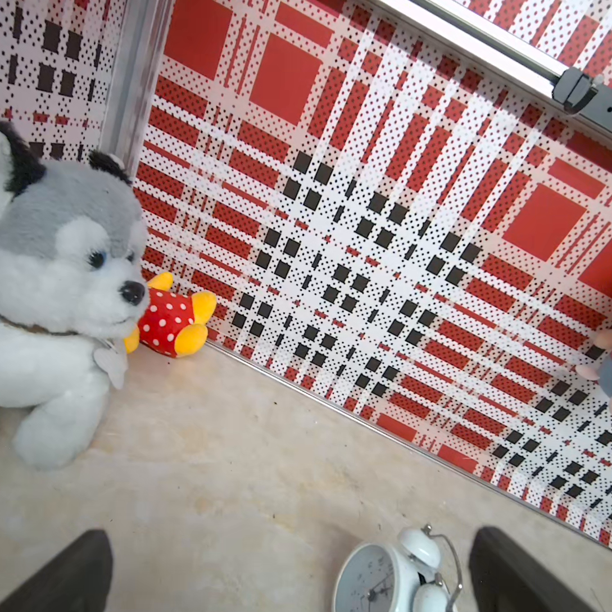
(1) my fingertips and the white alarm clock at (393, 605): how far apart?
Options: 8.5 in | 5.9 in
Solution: 8.5 in
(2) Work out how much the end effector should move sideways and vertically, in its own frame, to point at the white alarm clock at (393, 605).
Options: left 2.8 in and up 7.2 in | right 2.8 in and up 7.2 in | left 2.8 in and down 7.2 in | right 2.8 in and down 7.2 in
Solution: right 2.8 in and down 7.2 in
